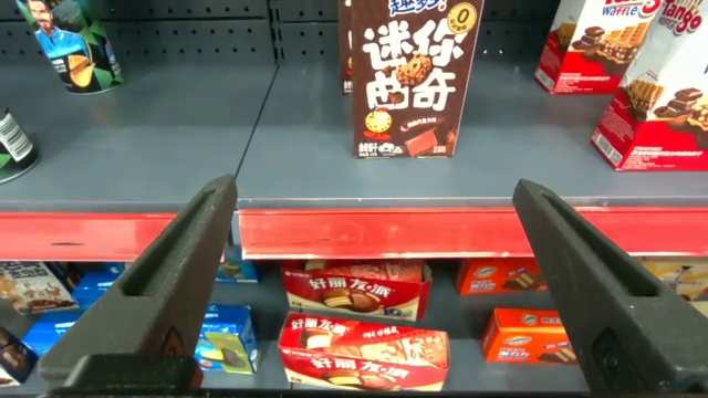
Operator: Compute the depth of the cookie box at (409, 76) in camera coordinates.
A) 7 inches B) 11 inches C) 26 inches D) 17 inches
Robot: B)
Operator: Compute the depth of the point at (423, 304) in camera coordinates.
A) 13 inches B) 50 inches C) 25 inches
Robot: C)
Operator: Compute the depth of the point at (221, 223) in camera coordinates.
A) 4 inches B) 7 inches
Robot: A)
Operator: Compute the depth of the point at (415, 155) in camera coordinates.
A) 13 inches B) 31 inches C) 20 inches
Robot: A)
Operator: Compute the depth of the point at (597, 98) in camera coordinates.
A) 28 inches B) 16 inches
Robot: B)
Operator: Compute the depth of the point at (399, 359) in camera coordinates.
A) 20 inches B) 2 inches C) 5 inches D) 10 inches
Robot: A)
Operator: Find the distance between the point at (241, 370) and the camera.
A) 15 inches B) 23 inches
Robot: B)
